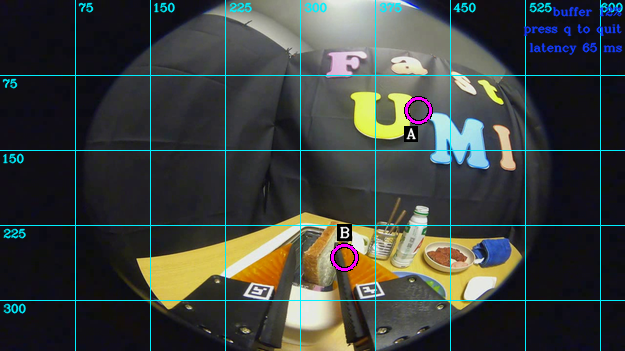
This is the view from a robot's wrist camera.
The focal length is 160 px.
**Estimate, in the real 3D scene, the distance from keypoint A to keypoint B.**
Just about 32.4 inches.

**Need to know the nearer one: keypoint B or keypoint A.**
Keypoint B is nearer the lens.

